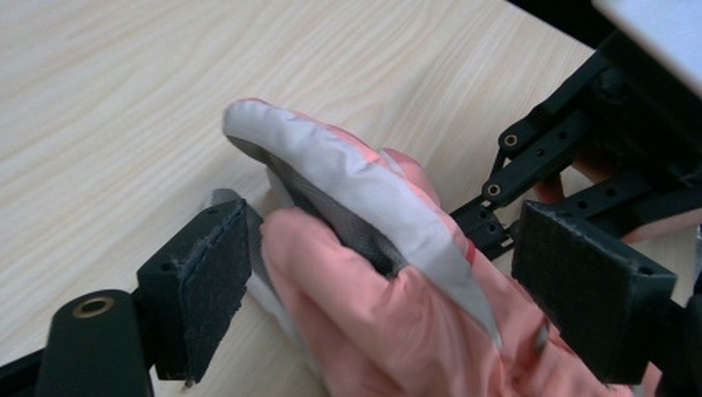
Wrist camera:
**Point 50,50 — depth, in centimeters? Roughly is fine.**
22

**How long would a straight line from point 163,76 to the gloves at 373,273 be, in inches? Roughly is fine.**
8

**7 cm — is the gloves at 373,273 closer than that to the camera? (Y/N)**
N

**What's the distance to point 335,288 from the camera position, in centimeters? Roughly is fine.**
12

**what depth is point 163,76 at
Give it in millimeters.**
228

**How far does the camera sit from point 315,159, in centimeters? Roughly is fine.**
12

